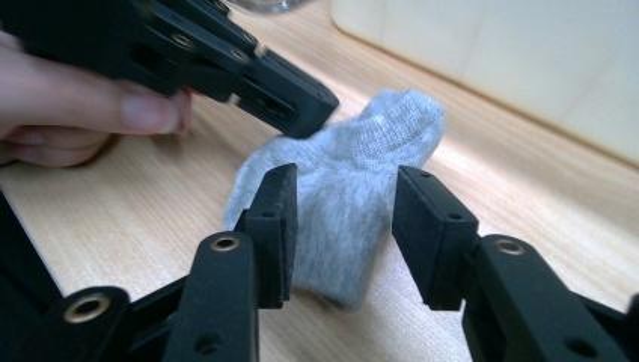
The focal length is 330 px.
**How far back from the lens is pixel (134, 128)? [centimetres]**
12.5 centimetres

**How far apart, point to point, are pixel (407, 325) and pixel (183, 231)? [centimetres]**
10.1 centimetres

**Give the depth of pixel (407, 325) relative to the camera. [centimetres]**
12.2 centimetres

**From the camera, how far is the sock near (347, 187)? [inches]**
4.1 inches

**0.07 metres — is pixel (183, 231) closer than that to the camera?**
no

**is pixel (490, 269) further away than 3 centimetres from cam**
yes

